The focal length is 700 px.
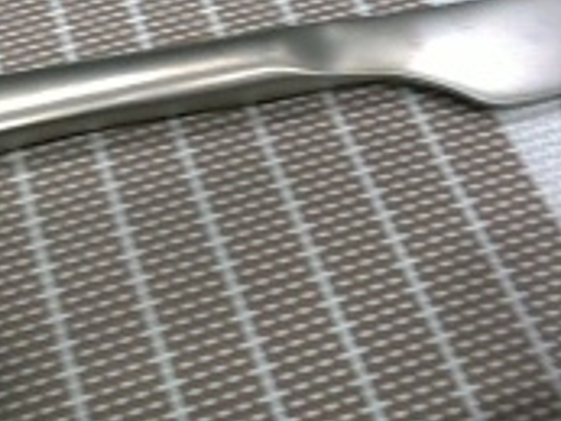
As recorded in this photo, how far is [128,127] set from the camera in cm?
11.1

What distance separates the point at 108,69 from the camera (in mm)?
108

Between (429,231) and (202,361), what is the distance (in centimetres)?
4.0

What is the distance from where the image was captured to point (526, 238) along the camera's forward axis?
112mm

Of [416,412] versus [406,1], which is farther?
[406,1]

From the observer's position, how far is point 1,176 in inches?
4.13

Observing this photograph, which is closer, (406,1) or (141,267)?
(141,267)

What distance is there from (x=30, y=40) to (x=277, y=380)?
0.069 m

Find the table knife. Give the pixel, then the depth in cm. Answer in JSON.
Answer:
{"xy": [150, 98], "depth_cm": 10.8}

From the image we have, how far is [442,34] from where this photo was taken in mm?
120

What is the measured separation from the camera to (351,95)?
119 mm

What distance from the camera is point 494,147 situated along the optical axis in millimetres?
118

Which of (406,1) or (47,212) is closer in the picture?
(47,212)

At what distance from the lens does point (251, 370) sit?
99mm

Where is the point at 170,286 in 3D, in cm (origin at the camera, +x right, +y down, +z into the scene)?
(-1.6, 1.1, 10.2)

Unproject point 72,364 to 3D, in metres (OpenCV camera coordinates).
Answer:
(-0.029, 0.022, 0.096)
